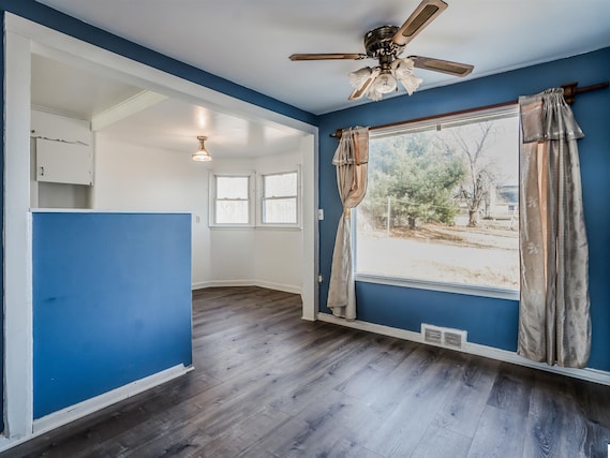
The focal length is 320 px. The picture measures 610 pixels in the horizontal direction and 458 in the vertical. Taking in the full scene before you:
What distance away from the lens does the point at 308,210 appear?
160 inches

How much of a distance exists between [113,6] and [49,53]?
19.3 inches

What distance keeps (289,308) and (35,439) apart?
301 centimetres

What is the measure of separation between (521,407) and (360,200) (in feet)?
7.56

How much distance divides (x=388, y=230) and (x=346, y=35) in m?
2.02

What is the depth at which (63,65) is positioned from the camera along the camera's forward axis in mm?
2766

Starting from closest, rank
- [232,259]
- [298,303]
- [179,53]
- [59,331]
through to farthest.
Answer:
[59,331]
[179,53]
[298,303]
[232,259]

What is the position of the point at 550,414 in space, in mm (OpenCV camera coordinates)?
(1590, 1200, 2007)

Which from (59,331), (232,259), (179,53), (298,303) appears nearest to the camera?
(59,331)

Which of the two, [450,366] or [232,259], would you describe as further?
[232,259]

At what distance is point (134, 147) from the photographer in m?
5.20

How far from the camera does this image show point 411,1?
6.02 feet

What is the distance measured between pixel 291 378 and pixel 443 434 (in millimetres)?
1161

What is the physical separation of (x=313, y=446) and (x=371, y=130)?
3010 millimetres

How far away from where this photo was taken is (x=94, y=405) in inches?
86.1

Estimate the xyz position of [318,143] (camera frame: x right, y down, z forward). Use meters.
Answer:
(0.18, -1.09, 4.06)

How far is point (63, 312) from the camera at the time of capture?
210cm

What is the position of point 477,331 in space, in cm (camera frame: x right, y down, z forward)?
(161, 96, 291)

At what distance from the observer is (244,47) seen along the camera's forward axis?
2.42 m

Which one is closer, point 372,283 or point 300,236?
point 372,283

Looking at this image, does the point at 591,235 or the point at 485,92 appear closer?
the point at 591,235

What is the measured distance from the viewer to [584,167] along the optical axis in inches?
93.6

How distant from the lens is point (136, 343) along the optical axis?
2.44 m
